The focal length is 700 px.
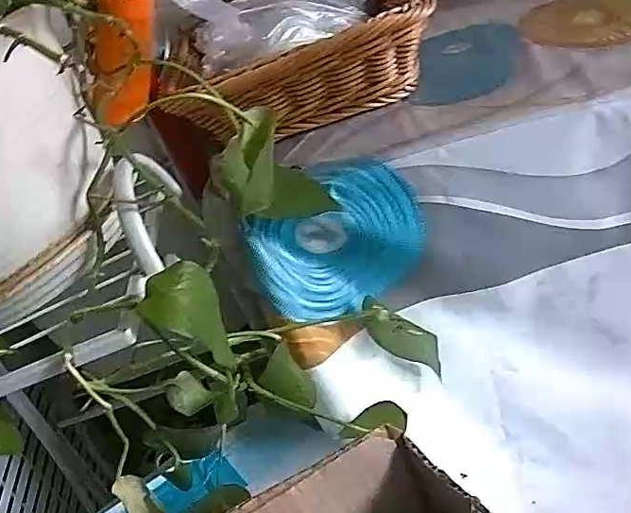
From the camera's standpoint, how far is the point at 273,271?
1.311 ft

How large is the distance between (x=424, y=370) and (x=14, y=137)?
290 mm

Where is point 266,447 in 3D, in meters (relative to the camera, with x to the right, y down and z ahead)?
(-0.031, 0.126, 0.453)

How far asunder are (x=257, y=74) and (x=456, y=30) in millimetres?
197

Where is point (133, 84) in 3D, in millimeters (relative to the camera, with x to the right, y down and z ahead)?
(-110, -112, 426)

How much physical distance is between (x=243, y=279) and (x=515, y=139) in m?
0.176

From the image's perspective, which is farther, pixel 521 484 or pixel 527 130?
pixel 521 484

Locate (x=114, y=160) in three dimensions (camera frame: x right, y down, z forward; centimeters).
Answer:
(-11.4, -5.8, 39.5)

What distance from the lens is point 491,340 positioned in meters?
0.448

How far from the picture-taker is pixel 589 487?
51.4 centimetres

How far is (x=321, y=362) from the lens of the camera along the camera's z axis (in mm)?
418

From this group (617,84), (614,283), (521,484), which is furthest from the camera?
(521,484)

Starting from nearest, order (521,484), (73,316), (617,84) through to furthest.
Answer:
(73,316) → (617,84) → (521,484)

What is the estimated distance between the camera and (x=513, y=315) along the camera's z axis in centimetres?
44.2

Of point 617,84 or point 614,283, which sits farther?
point 614,283

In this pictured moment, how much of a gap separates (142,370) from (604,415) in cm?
33.8

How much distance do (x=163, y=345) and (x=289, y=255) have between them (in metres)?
0.089

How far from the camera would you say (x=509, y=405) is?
1.558 ft

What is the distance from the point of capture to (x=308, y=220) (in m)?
0.396

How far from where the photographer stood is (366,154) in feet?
1.322

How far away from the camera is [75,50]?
382 millimetres

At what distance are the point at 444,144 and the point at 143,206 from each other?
0.166 m

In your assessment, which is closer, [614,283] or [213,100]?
[213,100]
